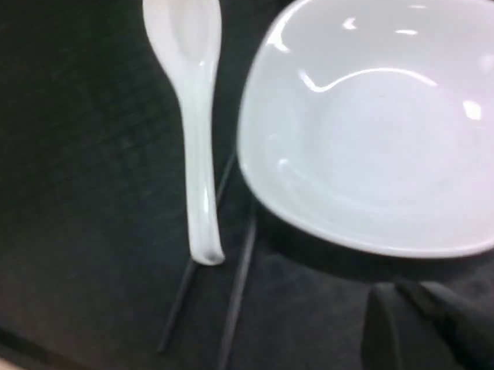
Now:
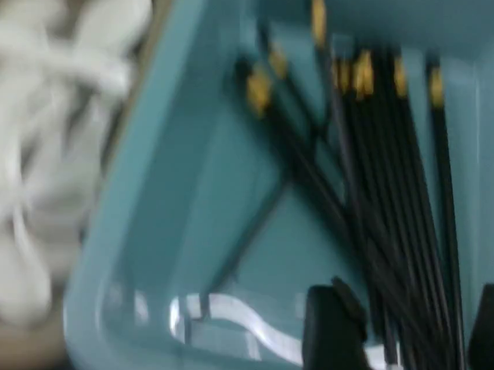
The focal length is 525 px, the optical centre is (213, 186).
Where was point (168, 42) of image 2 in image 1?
out of view
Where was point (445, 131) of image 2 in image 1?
out of view
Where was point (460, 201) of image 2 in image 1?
out of view
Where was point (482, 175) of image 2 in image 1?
out of view
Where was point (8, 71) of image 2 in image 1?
out of view
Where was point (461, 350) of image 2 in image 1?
on the gripper
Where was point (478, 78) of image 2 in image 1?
out of view
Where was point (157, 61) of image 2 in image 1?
out of view
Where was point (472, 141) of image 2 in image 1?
out of view
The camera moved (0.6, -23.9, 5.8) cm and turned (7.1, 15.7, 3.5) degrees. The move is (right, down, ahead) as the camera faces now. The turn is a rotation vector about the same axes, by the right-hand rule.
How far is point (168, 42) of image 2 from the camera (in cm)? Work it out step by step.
Same point in image 1: out of view, so can't triangulate
Estimated depth ≈ 26.7 cm
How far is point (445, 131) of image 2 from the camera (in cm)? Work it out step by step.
Same point in image 1: out of view, so can't triangulate
Estimated depth ≈ 35.6 cm
